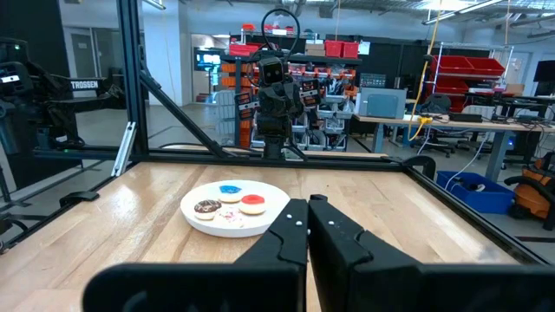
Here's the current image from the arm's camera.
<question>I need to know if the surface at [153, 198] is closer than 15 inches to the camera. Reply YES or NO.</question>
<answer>NO</answer>
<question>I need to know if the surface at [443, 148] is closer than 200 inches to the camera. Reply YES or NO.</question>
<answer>YES</answer>
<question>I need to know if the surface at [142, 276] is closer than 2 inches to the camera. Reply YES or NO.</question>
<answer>YES</answer>
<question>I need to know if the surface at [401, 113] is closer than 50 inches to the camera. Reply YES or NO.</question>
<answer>NO</answer>
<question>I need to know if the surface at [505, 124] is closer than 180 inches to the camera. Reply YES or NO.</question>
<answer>YES</answer>
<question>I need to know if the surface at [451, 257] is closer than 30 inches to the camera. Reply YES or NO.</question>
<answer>YES</answer>
